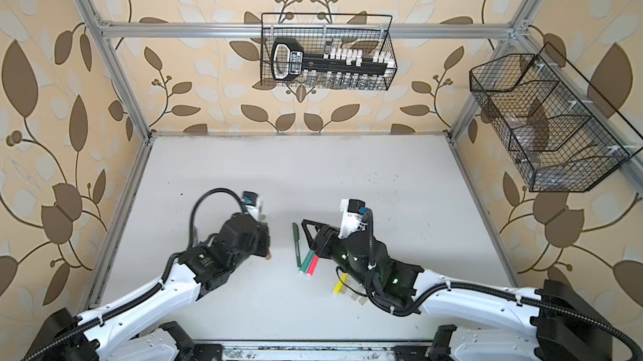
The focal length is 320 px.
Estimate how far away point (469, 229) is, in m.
0.979
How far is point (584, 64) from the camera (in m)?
0.731
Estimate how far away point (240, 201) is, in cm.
70.4
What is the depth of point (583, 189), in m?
0.685
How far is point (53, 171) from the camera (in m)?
0.787
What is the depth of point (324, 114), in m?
1.203
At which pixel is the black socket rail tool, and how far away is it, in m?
(338, 68), 0.844 m
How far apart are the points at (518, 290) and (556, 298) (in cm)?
4.3
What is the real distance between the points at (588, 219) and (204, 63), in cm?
108.3
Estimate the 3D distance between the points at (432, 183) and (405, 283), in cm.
59.6
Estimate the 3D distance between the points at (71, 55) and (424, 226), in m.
1.103
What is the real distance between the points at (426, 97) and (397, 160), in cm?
23.9
